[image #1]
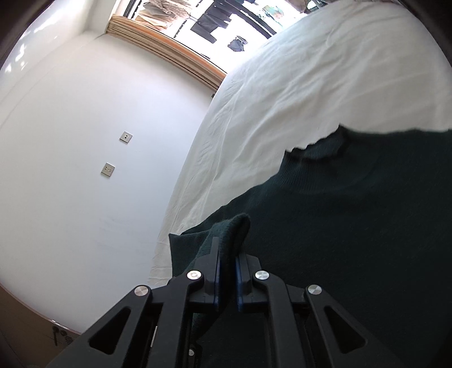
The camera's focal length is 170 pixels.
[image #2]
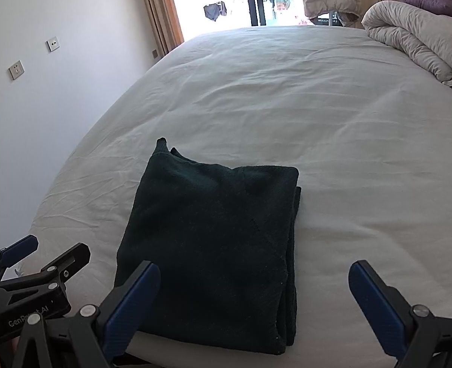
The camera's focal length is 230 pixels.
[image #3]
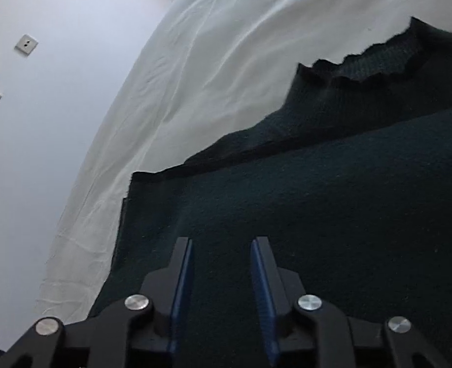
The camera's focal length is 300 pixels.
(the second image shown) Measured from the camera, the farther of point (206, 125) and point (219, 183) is point (206, 125).
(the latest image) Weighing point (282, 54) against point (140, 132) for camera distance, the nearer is point (282, 54).
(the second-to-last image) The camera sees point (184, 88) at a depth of 26.5 in.
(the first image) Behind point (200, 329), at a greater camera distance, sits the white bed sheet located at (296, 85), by 8.6 in.
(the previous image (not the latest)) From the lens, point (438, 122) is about 14.8 in away.
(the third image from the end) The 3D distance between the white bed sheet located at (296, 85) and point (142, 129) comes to 51.1 in.
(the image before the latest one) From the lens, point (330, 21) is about 54.4 in away.
